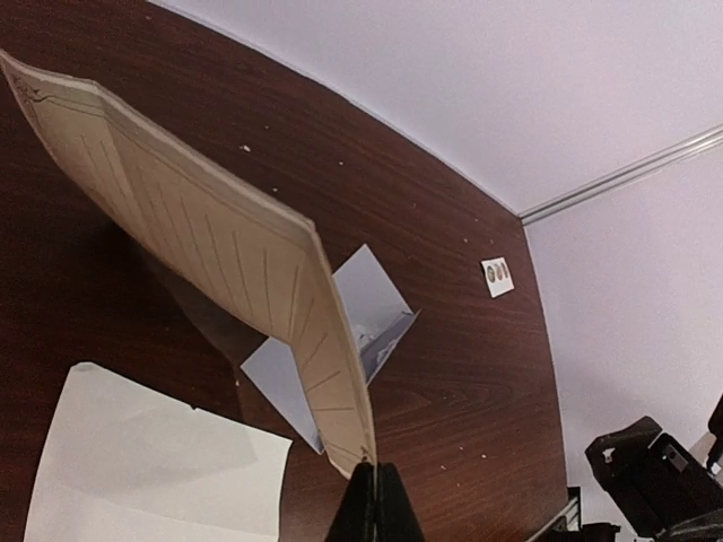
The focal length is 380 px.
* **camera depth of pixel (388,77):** 524 mm
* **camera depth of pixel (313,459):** 314 mm
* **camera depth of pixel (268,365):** 314 mm
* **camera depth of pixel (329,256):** 409 mm
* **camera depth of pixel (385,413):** 393 mm
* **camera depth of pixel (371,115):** 563 mm
